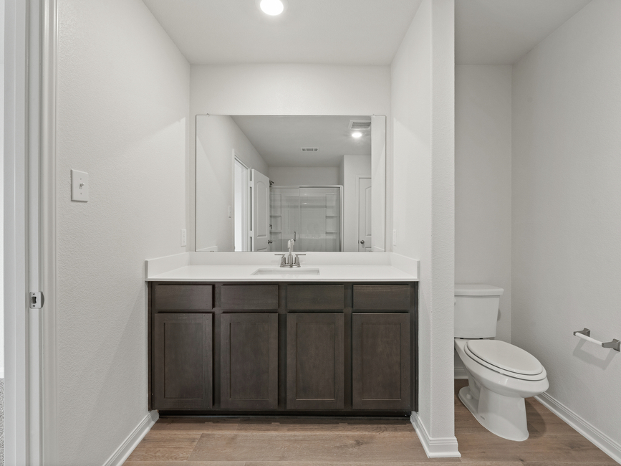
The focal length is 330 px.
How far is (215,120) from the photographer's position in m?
2.57

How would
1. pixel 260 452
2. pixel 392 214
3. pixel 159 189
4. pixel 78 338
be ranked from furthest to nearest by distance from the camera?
pixel 392 214
pixel 159 189
pixel 260 452
pixel 78 338

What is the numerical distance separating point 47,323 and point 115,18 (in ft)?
4.68

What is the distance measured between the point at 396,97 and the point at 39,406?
2.56 meters

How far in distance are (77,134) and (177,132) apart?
1034 mm

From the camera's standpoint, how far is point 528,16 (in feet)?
6.51

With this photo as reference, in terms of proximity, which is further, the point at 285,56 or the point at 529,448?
the point at 285,56

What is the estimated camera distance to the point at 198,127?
256cm

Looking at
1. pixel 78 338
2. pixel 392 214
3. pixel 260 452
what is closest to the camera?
pixel 78 338

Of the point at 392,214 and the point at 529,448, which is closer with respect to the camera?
the point at 529,448

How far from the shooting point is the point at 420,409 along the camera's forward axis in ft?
6.28

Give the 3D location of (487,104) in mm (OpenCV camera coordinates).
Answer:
(1362, -991, 2570)

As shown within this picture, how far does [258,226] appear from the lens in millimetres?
2587

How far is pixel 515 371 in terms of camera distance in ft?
5.92

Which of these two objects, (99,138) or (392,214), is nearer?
(99,138)

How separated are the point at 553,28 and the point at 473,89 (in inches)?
22.6

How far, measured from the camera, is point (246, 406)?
1.96 metres

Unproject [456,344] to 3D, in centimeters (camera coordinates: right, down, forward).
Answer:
(98, 75, 224)

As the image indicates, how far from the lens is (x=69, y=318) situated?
132 cm

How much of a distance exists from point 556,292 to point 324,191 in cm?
169

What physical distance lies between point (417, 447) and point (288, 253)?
4.78 feet

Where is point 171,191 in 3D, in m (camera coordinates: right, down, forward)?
(-0.94, -0.28, 2.26)

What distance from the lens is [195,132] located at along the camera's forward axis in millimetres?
2563
